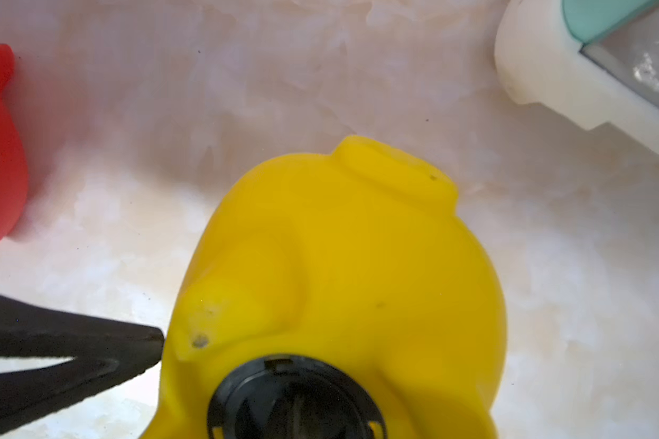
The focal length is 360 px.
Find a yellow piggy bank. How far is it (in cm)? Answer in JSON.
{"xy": [340, 273], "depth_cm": 8.2}
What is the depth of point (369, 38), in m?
0.172
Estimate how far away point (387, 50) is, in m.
0.172
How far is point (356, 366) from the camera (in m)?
0.084
